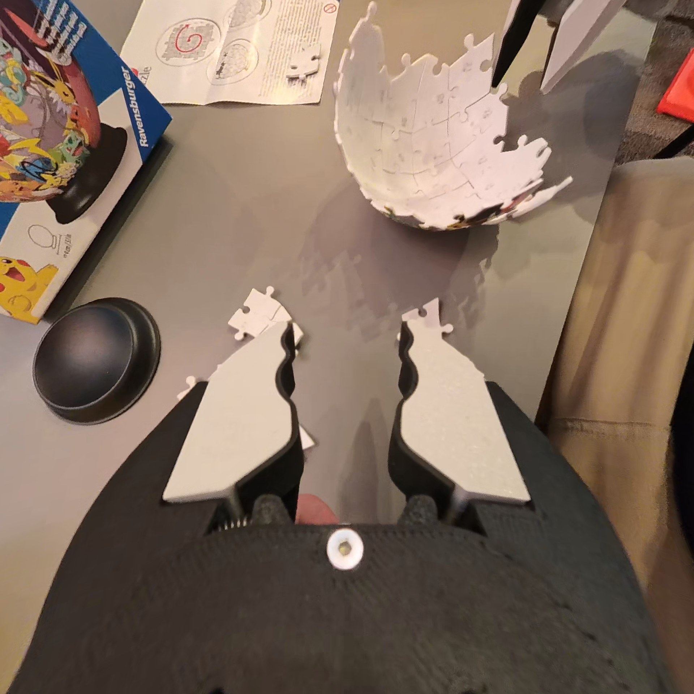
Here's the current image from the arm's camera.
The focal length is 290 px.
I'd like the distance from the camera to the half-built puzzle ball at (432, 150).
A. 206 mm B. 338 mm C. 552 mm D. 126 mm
A
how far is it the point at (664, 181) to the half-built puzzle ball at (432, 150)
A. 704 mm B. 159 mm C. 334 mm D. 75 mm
B
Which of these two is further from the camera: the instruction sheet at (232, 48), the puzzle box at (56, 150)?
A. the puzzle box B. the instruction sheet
B
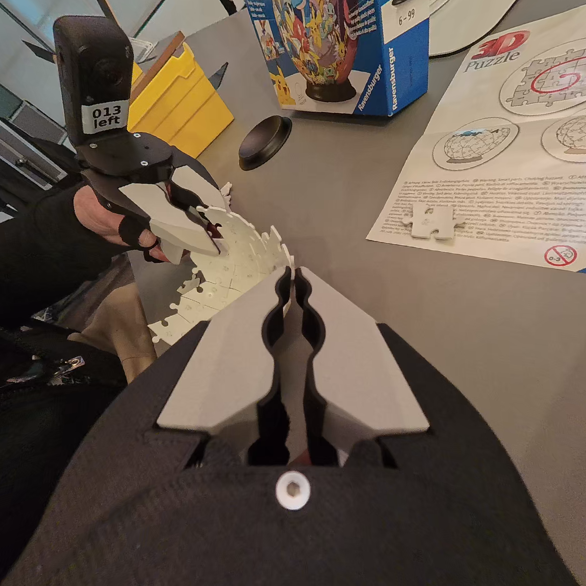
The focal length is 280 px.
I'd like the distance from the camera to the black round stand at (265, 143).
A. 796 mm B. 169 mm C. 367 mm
C
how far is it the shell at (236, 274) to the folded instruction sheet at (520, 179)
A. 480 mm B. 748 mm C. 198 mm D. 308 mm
C
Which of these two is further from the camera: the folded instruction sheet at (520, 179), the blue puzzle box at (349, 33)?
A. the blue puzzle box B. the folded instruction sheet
A
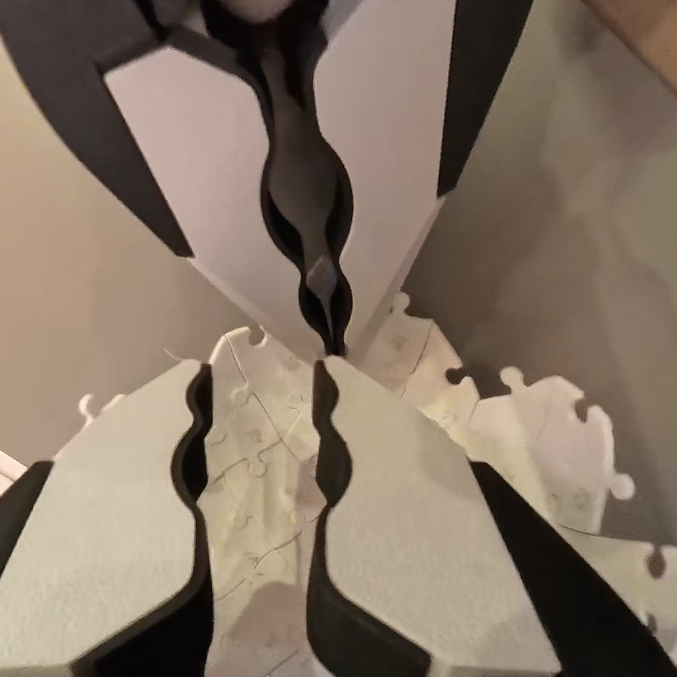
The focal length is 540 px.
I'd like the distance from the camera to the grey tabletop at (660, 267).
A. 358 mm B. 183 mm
B
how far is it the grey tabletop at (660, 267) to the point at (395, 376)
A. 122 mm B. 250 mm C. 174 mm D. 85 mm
D
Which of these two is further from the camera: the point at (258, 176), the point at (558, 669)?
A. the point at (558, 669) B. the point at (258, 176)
B
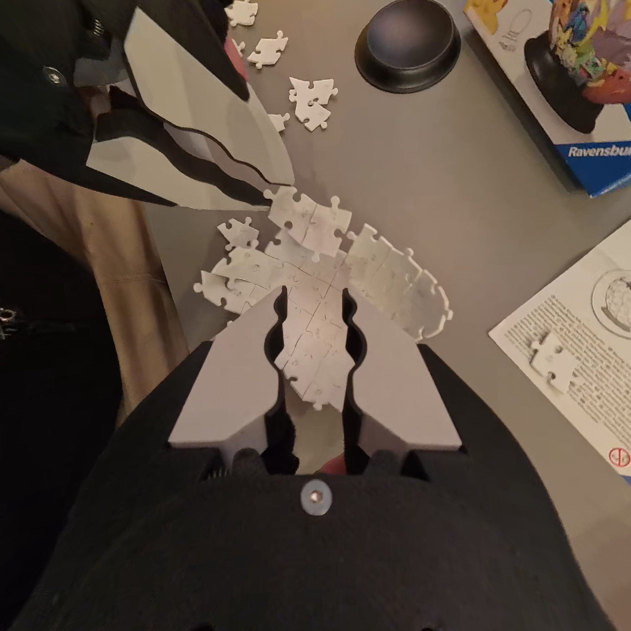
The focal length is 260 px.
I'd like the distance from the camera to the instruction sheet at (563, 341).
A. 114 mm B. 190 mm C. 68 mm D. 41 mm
B
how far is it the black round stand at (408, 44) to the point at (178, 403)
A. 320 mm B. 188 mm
A
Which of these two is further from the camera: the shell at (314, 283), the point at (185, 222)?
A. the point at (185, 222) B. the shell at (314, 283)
A
